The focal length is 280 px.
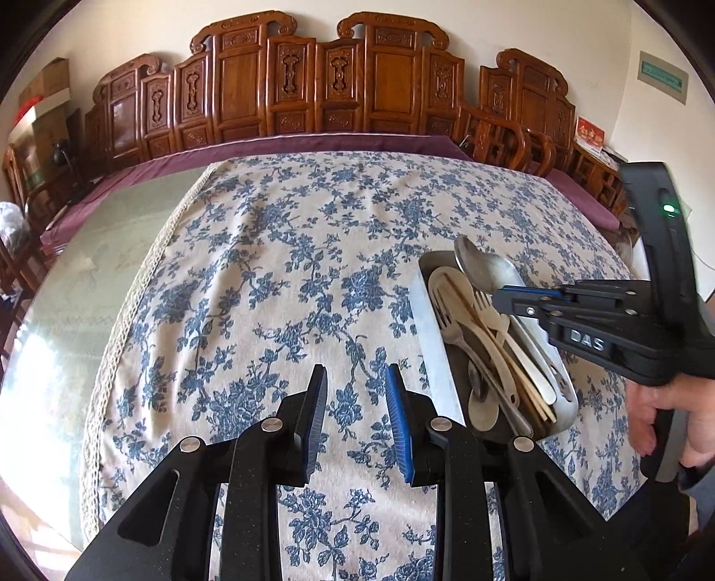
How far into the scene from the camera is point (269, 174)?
1.626ft

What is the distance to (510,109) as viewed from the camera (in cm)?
101.1

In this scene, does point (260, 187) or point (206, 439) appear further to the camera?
point (260, 187)

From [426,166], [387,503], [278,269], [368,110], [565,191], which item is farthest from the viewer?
[368,110]

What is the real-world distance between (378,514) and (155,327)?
11.81 inches

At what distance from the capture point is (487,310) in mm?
289

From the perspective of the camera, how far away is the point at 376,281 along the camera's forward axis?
0.32 metres

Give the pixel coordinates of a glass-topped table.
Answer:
(112, 250)

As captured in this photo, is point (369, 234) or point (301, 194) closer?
point (369, 234)

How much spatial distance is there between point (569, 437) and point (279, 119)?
4.610 feet

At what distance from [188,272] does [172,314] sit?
0.07 meters

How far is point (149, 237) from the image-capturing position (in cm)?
37.0

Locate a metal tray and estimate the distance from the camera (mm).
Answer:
[426,313], 243 mm

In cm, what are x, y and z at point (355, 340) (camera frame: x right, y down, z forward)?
(-0.1, 3.6, 27.1)

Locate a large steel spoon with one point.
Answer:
(481, 263)

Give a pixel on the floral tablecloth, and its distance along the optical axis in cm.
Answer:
(291, 267), 33.3 cm

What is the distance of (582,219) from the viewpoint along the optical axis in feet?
1.74

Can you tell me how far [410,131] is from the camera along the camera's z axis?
110.4cm

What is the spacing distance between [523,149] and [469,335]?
2.624ft

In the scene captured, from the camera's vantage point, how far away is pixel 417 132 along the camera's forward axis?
110.9cm

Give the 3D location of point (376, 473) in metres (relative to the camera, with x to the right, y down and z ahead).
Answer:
(0.015, 0.135, 0.189)
